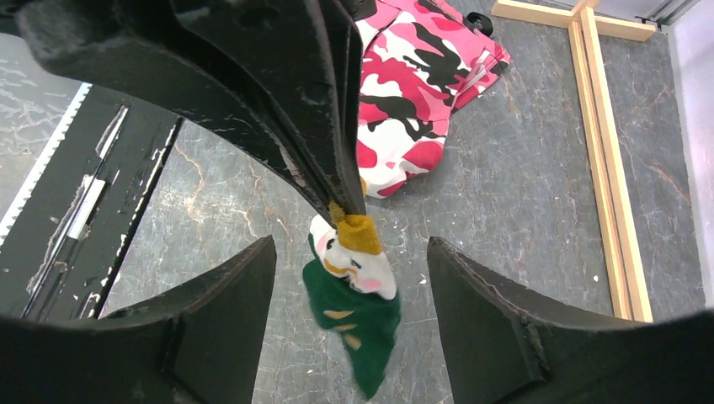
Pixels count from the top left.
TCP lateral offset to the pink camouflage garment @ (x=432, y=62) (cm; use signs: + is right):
10.4
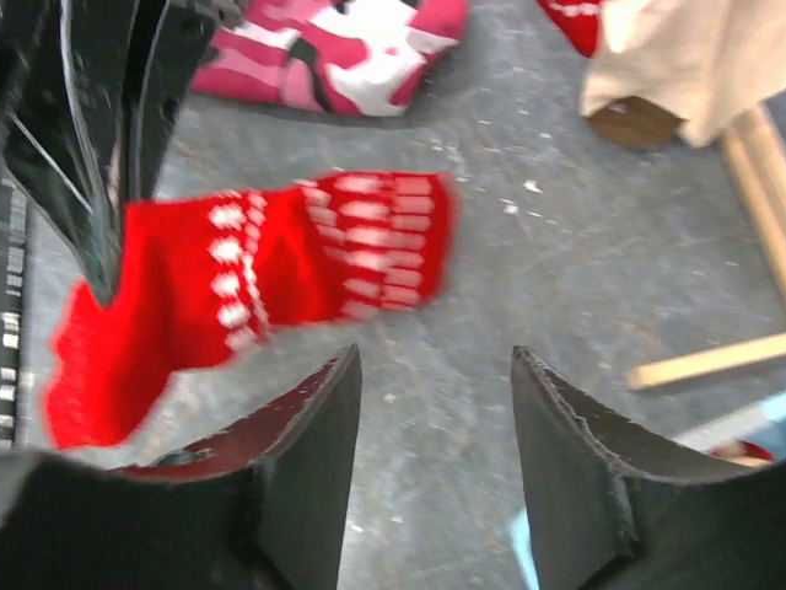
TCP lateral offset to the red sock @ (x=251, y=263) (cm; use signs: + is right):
-8.1
